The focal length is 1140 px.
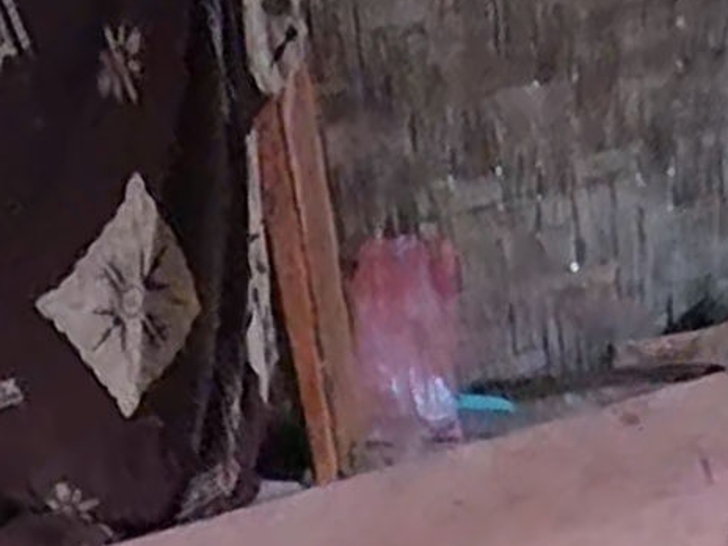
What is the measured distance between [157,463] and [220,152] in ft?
0.738

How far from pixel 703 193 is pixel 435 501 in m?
0.411

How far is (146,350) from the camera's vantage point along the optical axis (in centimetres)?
77.3

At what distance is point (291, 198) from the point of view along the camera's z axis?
0.812 metres

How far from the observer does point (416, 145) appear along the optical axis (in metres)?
0.922

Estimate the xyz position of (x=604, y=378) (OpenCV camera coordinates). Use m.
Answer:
(0.211, 0.093, 0.985)

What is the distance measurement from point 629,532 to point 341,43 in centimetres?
41.1

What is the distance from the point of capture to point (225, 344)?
0.780m

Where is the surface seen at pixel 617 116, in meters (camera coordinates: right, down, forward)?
(0.215, -0.132, 0.963)

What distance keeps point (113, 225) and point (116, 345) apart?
0.085m

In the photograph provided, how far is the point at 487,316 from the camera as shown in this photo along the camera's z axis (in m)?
1.012

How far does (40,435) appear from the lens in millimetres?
779

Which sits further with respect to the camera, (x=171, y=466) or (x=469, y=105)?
(x=469, y=105)

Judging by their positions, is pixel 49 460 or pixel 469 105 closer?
pixel 49 460

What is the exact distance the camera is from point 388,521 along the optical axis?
0.787 meters

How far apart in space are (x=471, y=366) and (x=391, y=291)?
4.53 inches

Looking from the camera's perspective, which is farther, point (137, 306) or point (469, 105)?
point (469, 105)

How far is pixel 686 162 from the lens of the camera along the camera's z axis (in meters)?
1.001

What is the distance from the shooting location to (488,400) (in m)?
1.011

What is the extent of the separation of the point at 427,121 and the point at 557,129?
11.8 centimetres

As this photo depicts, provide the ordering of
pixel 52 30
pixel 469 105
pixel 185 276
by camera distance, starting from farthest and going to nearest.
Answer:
pixel 469 105, pixel 185 276, pixel 52 30

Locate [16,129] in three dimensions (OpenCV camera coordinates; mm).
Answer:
(-201, -83, 695)

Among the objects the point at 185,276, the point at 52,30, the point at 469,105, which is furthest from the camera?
the point at 469,105
